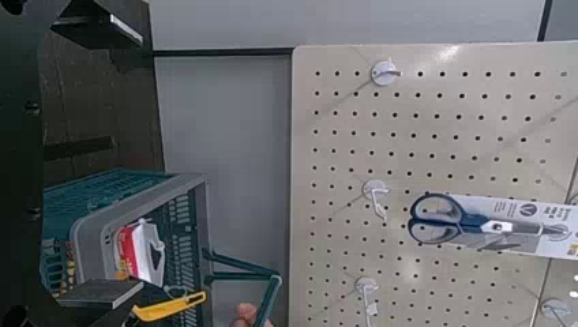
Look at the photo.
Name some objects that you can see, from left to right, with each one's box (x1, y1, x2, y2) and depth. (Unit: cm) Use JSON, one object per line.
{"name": "white pegboard", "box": [289, 42, 578, 327], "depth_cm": 44.1}
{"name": "white plastic hook", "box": [356, 278, 379, 327], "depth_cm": 50.1}
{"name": "white plastic hook", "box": [363, 180, 390, 221], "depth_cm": 45.6}
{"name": "white plastic hook", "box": [371, 59, 402, 86], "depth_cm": 41.9}
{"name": "blue scissors", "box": [408, 193, 566, 244], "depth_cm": 36.4}
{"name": "white plastic hook", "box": [541, 298, 573, 327], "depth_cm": 45.2}

